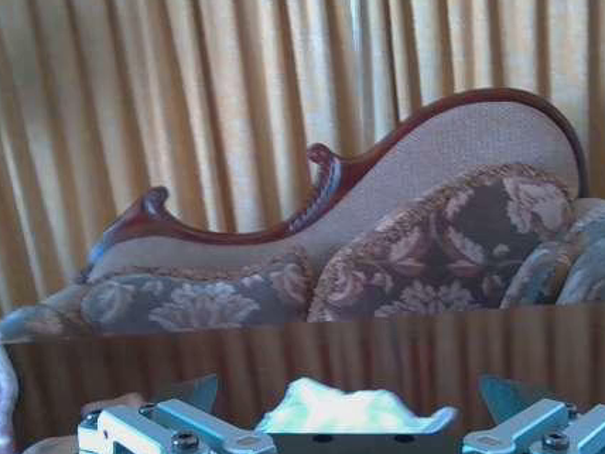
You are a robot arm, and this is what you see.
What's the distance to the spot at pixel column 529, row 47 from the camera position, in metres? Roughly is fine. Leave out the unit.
2.17

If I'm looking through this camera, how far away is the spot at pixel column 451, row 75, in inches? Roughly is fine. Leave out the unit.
88

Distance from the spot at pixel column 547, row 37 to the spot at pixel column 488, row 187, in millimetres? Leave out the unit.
1049

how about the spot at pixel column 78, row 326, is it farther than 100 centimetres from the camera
Yes.

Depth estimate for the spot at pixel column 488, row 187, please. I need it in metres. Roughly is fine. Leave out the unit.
1.46

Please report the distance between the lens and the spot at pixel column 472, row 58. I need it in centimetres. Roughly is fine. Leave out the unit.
221

